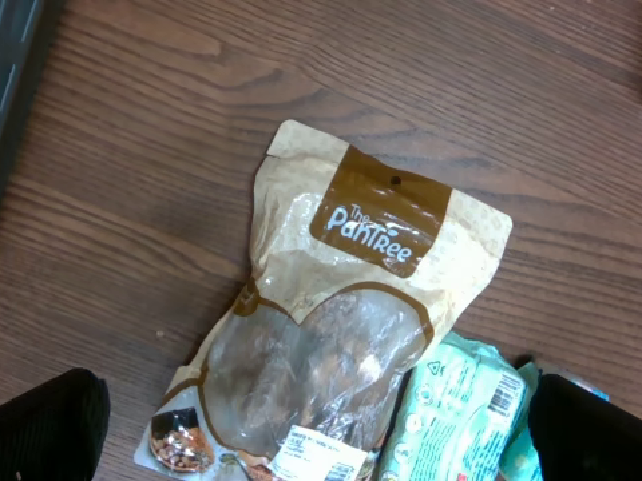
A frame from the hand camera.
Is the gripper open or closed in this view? Open, with its fingers wide apart
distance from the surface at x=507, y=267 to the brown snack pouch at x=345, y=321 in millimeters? I get 123 millimetres.
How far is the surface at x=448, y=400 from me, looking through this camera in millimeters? Roughly 271 millimetres from the viewpoint.
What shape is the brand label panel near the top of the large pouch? It is roughly a rectangle with rounded lower corners.
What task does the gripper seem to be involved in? Picking up packaged items from a wooden surface
